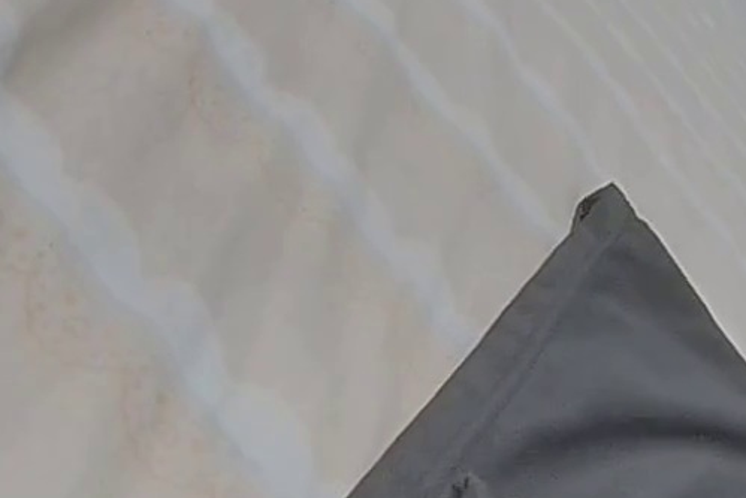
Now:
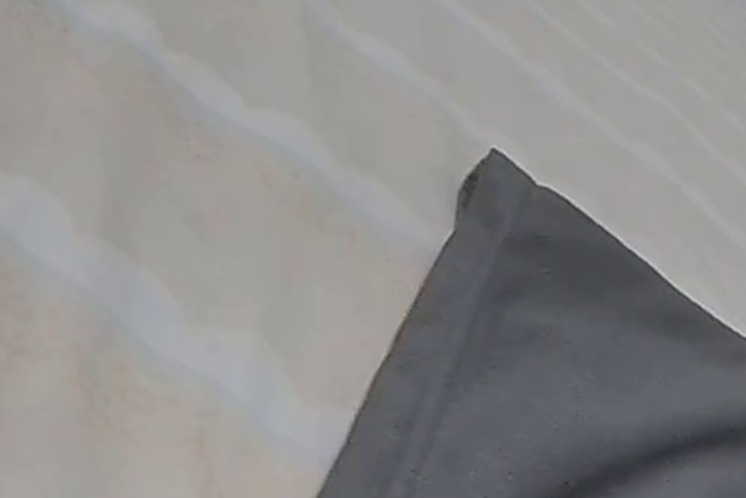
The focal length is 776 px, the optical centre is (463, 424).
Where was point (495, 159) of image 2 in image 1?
[611, 190]
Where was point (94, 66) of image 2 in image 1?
[352, 37]
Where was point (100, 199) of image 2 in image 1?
[350, 133]
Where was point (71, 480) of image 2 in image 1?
[315, 302]
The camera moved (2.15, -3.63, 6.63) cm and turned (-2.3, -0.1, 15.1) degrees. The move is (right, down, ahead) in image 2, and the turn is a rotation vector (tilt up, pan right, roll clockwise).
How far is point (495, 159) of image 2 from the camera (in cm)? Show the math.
In image 1: (611, 190)
Lens distortion: too large to triangulate
Depth ≈ 22.9 cm
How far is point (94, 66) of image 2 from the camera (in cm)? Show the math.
In image 1: (352, 37)
Lens distortion: too large to triangulate
Depth ≈ 17.5 cm
